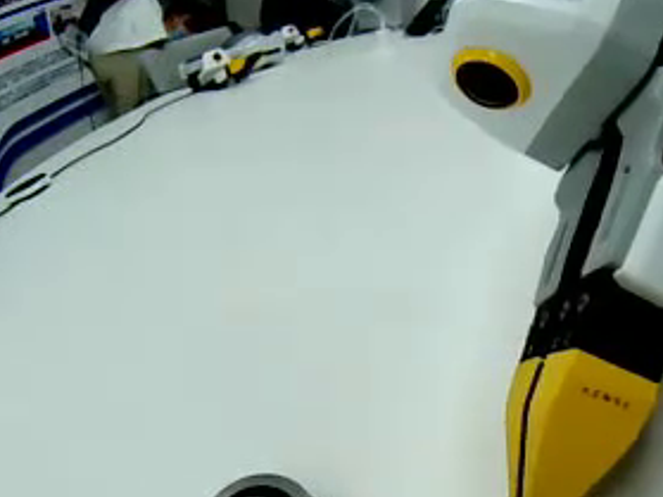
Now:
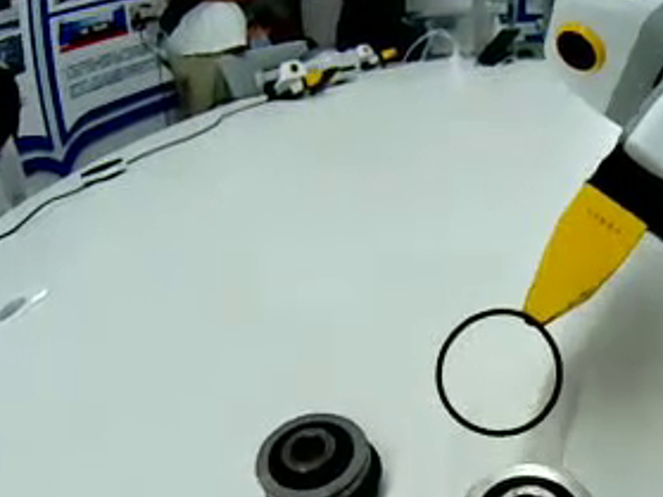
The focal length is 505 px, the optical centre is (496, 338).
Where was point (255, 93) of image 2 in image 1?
[179, 86]
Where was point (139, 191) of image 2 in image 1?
[63, 213]
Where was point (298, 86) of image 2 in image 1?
[222, 75]
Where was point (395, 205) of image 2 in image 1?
[325, 200]
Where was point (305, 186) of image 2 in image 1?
[229, 186]
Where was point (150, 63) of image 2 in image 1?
[73, 65]
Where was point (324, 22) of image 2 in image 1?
[248, 5]
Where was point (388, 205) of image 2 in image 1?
[317, 201]
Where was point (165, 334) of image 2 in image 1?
[91, 378]
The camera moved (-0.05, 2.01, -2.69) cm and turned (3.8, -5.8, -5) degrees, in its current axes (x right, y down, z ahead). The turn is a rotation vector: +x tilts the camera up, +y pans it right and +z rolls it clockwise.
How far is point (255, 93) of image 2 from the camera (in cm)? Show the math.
In image 1: (179, 86)
Lens distortion: too large to triangulate
Estimated depth ≈ 111.2 cm
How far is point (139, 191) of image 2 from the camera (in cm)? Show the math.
In image 1: (63, 213)
Lens distortion: too large to triangulate
Estimated depth ≈ 51.4 cm
